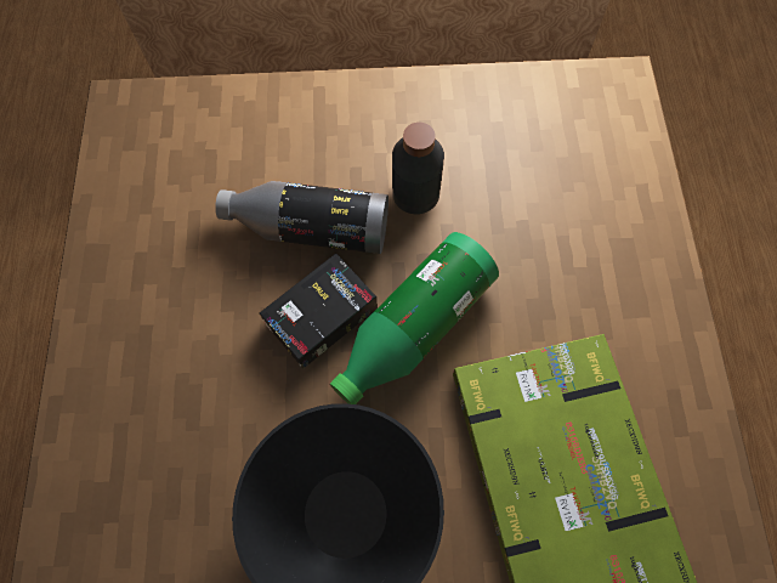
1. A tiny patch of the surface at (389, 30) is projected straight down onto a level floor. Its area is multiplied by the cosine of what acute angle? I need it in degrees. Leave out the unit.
90
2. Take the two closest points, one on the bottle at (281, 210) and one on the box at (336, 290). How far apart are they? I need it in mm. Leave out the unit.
9
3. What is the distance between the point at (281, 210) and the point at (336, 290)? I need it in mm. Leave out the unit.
96
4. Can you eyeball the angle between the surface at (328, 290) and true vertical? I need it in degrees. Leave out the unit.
90
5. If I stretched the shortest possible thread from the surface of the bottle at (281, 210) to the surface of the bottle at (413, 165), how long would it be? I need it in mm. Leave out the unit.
12
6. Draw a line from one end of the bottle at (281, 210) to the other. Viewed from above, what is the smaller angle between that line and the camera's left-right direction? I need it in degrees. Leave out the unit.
8
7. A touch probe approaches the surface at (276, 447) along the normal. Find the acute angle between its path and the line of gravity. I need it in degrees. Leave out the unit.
74
